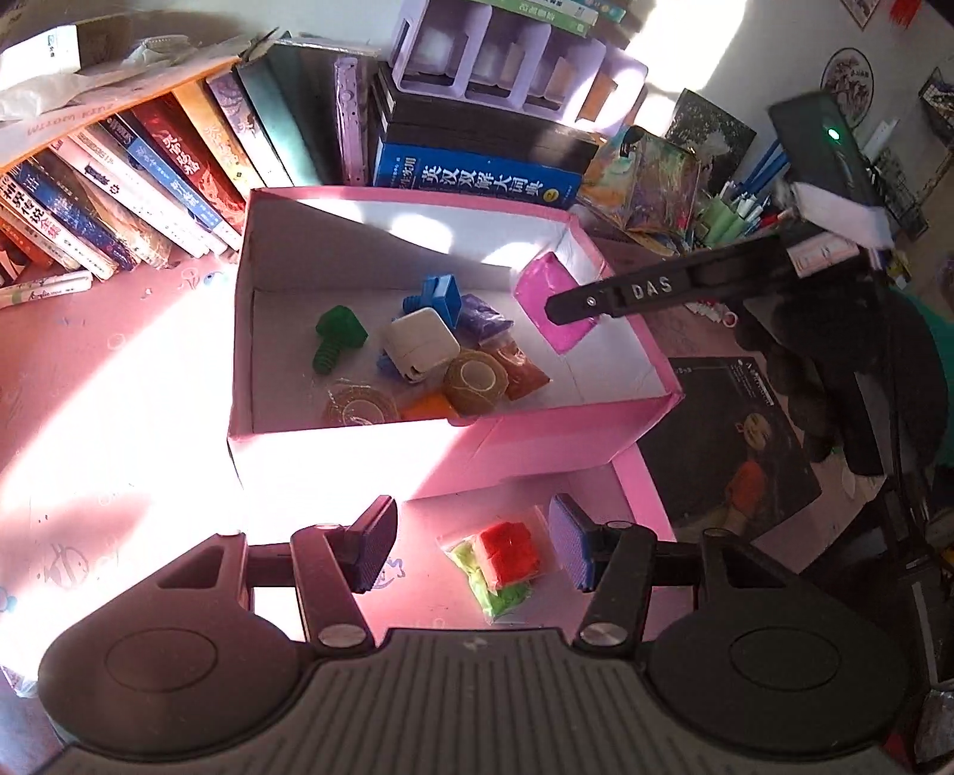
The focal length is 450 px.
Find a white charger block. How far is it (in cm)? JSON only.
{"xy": [418, 343], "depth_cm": 32.2}
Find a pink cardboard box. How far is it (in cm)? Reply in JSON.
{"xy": [319, 248], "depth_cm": 34.0}
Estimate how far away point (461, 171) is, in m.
0.389
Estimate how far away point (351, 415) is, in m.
0.287
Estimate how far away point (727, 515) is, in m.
0.344
